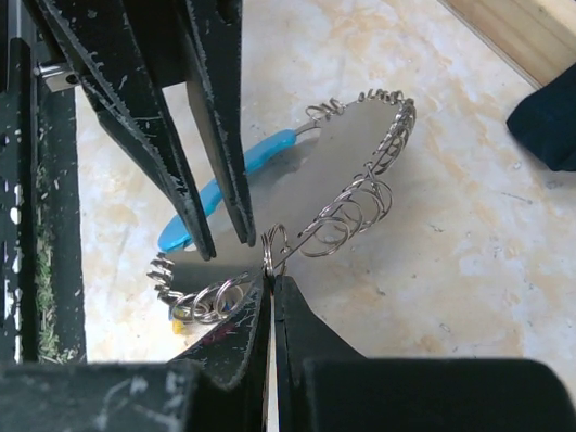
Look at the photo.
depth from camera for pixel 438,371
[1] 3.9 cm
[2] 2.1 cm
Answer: [1] 3.9 cm
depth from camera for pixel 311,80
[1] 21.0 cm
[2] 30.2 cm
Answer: [2] 30.2 cm
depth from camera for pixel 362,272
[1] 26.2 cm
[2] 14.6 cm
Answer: [1] 26.2 cm
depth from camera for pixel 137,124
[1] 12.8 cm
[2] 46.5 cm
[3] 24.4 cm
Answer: [1] 12.8 cm
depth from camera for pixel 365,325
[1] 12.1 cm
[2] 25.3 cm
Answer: [2] 25.3 cm
